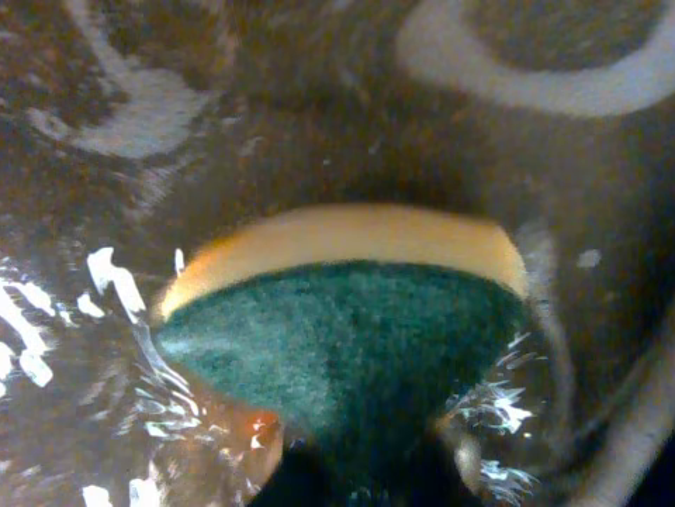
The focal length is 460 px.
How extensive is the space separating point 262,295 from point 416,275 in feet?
0.08

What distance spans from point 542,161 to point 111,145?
0.07m

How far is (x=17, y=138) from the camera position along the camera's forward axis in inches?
3.34

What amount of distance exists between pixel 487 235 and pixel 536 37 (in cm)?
3.3

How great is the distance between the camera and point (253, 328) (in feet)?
0.24

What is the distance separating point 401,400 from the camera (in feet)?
0.23

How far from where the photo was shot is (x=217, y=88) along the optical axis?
0.08m

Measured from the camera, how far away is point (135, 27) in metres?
0.08

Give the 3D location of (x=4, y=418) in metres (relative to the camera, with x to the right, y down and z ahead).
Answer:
(-0.071, 0.035, 0.102)

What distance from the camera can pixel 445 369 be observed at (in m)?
0.07

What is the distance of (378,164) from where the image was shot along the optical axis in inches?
3.07

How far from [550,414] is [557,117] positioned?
0.06 m

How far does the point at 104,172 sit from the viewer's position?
0.08 meters

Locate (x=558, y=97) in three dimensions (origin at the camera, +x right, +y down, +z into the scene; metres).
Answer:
(0.037, -0.026, 0.073)

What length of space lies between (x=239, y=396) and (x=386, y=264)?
0.04 m

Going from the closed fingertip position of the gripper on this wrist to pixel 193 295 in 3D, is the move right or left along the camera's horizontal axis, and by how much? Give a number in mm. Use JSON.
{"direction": "left", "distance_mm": 31}

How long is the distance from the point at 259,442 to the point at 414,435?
40 millimetres

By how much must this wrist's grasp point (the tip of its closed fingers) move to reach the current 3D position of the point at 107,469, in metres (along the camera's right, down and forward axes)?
(-0.057, 0.013, 0.008)

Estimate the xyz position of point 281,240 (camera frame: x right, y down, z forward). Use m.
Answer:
(-0.009, -0.002, 0.077)

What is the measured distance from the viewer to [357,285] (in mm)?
68

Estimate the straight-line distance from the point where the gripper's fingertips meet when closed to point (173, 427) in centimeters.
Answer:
4.1
